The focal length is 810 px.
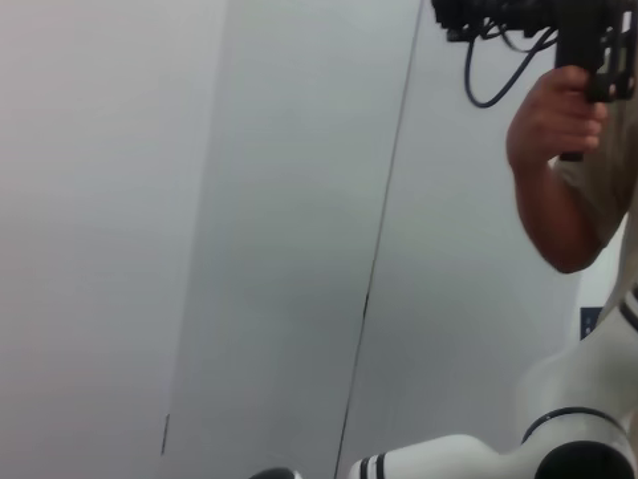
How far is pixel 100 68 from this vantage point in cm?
79.8

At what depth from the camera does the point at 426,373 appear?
102.0cm

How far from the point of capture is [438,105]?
97.5 cm

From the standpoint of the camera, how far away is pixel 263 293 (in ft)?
2.983

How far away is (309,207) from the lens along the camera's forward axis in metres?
0.919

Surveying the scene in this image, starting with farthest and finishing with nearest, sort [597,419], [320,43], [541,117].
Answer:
[320,43] > [541,117] > [597,419]

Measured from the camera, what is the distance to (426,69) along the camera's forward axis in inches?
37.71

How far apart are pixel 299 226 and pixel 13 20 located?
0.359 meters

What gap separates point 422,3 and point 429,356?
0.430 meters

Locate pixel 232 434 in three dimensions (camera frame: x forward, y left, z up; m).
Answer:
(0.911, 0.097, -0.220)

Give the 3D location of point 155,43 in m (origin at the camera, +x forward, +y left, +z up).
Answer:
(0.810, 0.163, 0.196)

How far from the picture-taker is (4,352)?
2.665ft

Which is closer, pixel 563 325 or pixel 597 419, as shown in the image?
pixel 597 419

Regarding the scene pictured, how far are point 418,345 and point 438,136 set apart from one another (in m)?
0.262

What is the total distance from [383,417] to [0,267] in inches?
19.01

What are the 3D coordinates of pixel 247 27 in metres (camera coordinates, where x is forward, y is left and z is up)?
(0.862, 0.076, 0.226)

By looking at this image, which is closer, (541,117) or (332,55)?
(541,117)

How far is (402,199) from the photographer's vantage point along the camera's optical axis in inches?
38.15

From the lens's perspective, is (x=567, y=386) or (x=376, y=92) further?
(x=376, y=92)

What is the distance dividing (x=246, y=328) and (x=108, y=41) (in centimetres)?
33.6

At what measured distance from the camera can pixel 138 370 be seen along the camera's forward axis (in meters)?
0.857

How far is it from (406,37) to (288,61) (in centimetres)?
14.9

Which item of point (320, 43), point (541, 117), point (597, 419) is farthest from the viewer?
point (320, 43)
